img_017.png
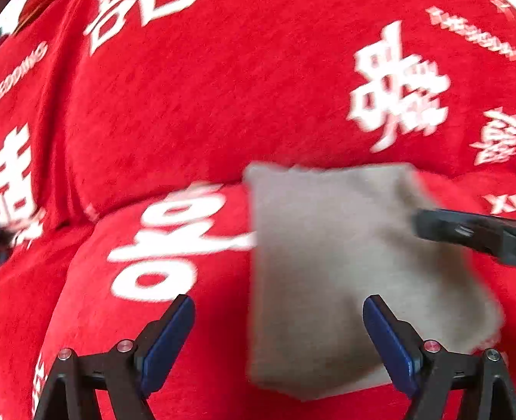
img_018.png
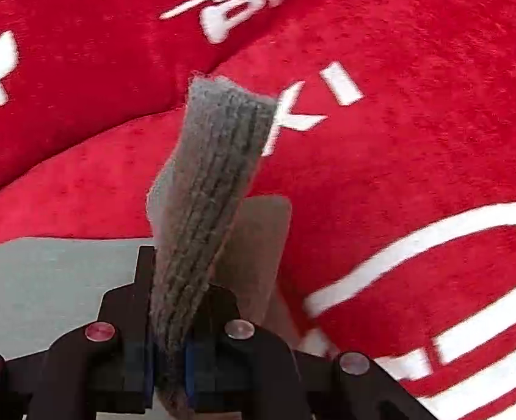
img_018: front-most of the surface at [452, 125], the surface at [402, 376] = the surface at [402, 376]
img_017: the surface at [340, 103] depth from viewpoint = 29 cm
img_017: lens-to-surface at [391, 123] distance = 30 cm
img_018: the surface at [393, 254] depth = 20 cm
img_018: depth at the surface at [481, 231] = 18 cm
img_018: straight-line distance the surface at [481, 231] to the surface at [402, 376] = 8 cm
